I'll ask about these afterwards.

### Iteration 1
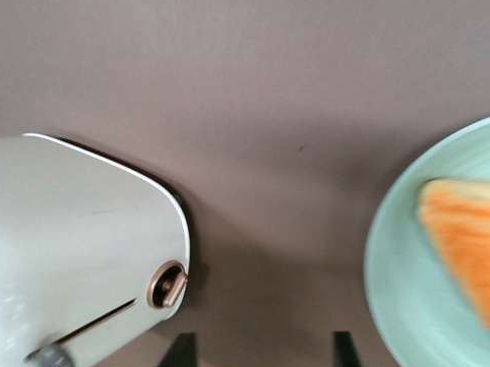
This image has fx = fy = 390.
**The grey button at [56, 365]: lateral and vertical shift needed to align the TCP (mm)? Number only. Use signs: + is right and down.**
[-122, 42]

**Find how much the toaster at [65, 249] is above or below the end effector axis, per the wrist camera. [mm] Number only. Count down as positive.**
-19


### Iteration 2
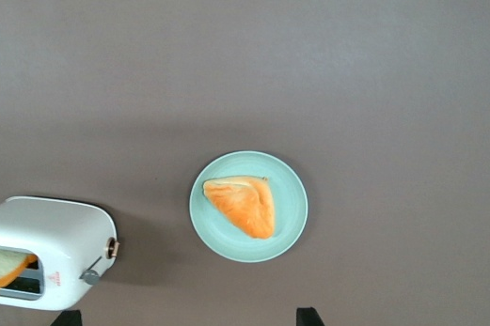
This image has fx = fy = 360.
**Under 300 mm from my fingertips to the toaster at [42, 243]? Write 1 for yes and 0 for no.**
0


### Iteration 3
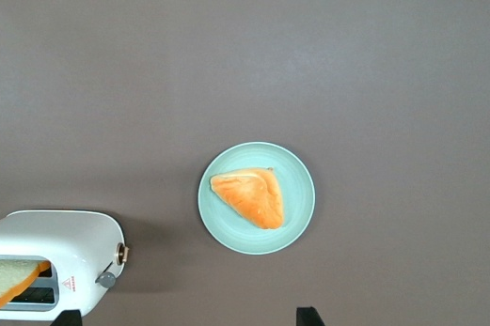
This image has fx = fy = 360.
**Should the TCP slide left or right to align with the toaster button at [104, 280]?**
left

